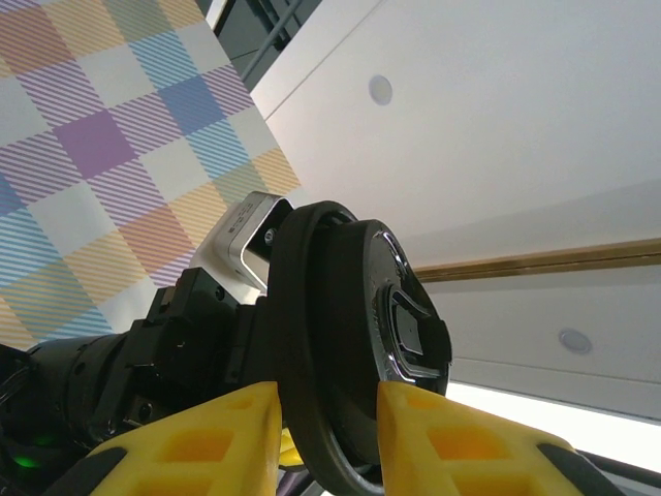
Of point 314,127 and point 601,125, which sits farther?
point 314,127

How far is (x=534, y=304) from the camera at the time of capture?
75.84 inches

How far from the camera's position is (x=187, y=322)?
0.532ft

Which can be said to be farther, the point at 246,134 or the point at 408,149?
the point at 408,149

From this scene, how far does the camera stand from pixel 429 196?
2.03 m

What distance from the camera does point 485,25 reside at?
4.480 ft

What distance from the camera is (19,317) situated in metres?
0.57

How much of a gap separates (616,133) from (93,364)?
157.2 centimetres

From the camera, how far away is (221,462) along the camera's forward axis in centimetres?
6.1

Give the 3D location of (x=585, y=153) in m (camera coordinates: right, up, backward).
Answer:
(0.899, 0.331, -1.386)

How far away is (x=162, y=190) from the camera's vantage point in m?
0.68

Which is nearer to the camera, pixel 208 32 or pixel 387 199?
pixel 208 32

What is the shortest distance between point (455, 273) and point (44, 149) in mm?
1958

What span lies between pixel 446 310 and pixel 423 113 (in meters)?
1.21

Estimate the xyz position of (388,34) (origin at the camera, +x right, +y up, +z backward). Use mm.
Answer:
(262, 878, -1649)

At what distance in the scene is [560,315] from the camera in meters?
1.85

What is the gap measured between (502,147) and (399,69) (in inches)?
21.36
